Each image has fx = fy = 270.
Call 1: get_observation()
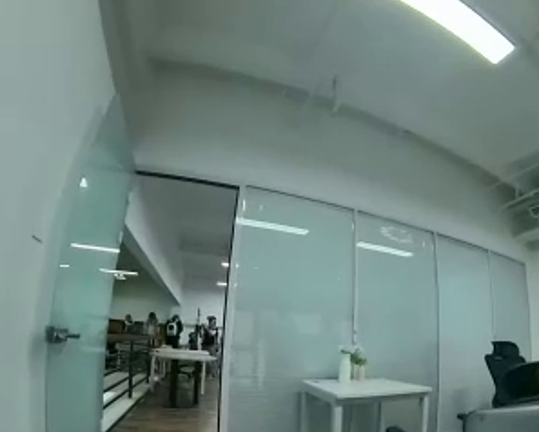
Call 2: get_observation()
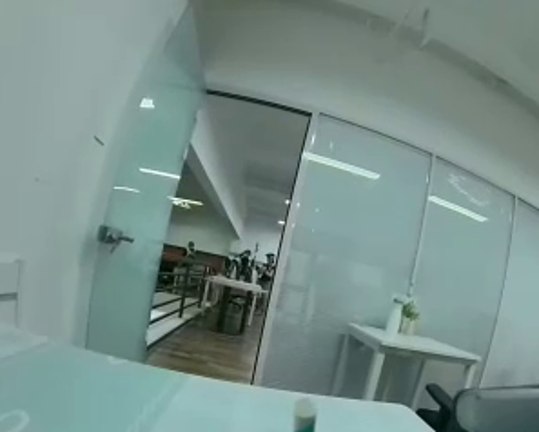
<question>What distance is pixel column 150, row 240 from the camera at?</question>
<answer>5.7 feet</answer>
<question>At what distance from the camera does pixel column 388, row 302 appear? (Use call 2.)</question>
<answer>6.4 feet</answer>
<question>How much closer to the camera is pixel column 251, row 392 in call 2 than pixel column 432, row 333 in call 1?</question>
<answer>6.2 feet</answer>
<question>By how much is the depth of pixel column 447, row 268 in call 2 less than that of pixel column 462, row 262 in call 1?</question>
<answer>2.5 feet</answer>
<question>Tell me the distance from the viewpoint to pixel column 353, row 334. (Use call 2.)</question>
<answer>5.5 feet</answer>
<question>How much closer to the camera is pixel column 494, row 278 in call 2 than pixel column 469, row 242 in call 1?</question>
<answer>2.9 feet</answer>
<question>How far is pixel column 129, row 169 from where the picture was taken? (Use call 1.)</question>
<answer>6.9 feet</answer>
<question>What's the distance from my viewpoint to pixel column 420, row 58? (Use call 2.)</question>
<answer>7.9 feet</answer>
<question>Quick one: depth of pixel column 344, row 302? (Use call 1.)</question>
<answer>7.2 feet</answer>
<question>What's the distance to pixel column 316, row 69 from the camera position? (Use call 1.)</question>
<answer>8.2 feet</answer>
